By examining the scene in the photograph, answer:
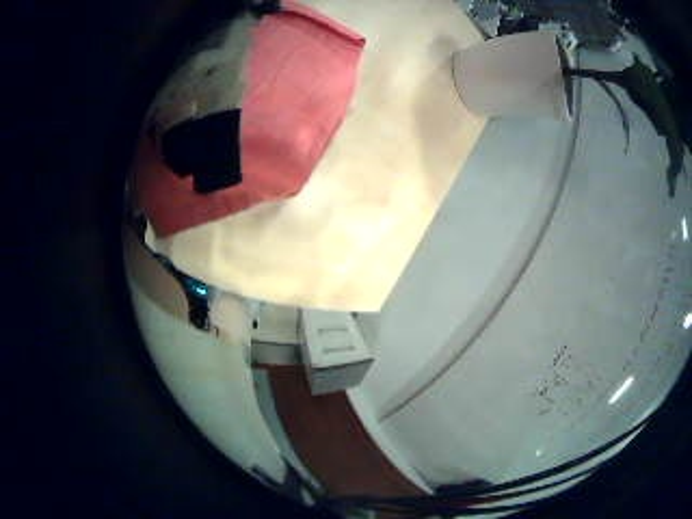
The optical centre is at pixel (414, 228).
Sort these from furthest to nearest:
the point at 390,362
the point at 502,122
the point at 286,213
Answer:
the point at 390,362 → the point at 502,122 → the point at 286,213

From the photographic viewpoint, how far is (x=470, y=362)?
1.895 ft

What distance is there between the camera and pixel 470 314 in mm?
657

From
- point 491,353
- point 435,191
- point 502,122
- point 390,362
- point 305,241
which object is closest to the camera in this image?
point 305,241

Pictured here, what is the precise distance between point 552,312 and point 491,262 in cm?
32.8

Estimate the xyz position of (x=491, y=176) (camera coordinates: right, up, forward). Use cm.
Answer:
(38.9, 26.5, 75.1)

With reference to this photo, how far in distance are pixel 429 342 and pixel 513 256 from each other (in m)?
0.60

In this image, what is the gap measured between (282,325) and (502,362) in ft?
4.91

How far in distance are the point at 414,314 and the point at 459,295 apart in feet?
0.98

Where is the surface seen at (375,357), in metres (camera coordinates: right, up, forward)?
(-0.273, -0.888, 0.909)

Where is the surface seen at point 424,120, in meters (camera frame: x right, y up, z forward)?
(0.018, 0.200, 0.264)

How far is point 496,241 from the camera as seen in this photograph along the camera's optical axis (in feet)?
2.21

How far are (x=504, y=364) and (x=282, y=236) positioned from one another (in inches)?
33.41

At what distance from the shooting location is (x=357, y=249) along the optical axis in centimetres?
29.5

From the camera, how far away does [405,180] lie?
294 mm

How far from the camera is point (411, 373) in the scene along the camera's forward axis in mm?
732

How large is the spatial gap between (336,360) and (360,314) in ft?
1.40

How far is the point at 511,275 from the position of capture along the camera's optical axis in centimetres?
59.6

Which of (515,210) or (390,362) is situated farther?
(390,362)

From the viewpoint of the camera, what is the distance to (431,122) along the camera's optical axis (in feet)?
0.89

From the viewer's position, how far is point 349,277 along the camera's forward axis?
1.010 feet
